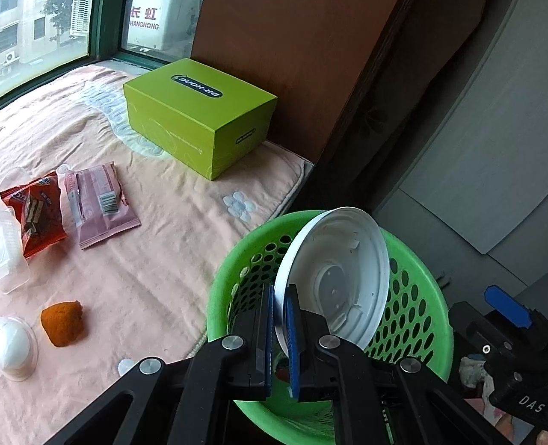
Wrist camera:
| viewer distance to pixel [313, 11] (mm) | 282 |
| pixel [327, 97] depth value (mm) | 365 |
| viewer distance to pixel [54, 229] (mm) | 214 |
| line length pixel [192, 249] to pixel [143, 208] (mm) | 86 |
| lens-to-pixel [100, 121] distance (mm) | 380 |
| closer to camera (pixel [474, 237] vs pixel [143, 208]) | pixel [143, 208] |
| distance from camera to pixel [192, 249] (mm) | 280 |
